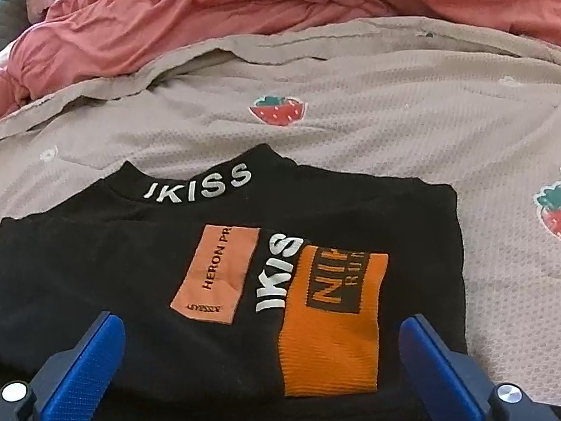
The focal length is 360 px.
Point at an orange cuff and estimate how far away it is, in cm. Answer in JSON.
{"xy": [332, 333], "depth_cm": 17.7}
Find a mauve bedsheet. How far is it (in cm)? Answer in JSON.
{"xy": [526, 116], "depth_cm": 27.6}
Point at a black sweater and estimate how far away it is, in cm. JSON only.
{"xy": [78, 279], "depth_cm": 22.8}
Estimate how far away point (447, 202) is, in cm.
21.8
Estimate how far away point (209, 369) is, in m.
0.170
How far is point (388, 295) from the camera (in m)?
0.186
